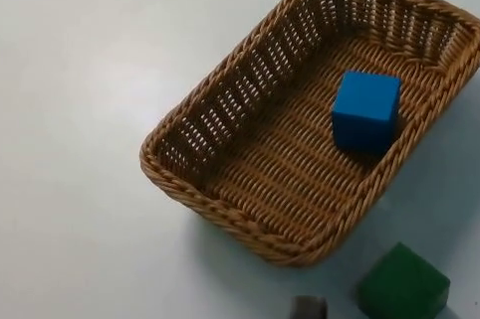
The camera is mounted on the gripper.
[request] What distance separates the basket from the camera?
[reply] Around 45.4 centimetres.
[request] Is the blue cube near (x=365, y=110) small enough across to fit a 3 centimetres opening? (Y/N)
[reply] N.
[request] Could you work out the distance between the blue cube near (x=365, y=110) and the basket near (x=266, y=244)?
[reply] Around 14.7 centimetres.
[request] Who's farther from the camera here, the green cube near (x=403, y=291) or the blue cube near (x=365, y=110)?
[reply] The blue cube.
